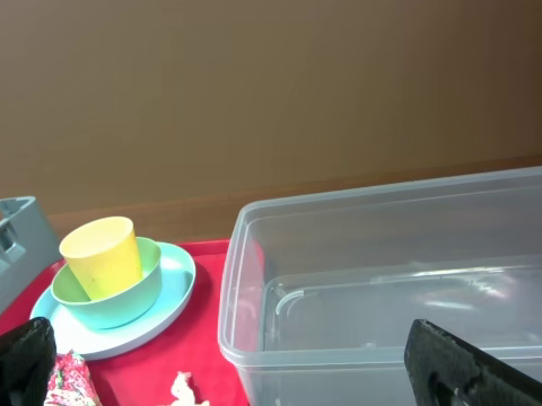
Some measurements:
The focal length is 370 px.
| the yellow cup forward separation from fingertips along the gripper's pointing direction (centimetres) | 23.0 |
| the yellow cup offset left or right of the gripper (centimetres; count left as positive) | 12.7 |
